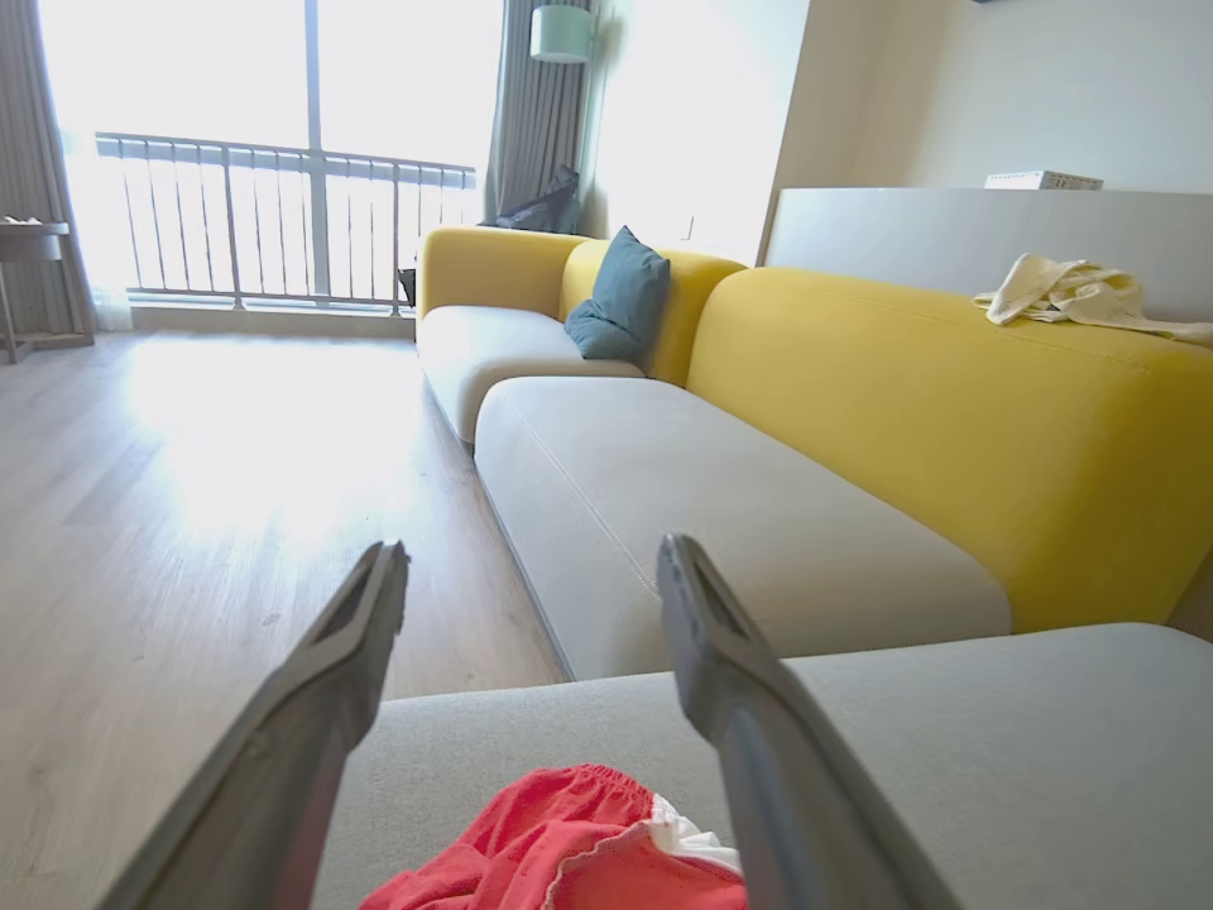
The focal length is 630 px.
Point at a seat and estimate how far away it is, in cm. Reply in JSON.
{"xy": [983, 757], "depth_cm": 48.4}
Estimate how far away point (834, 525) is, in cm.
87.4
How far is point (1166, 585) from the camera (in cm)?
76.7
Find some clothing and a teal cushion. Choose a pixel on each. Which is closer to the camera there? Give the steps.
Clothing: pixel (579, 846), depth ~ 29.3 cm
Teal cushion: pixel (619, 296), depth ~ 177.2 cm
Compare the depths: 29.3 < 177.2
Closer: clothing
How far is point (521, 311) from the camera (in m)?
2.440
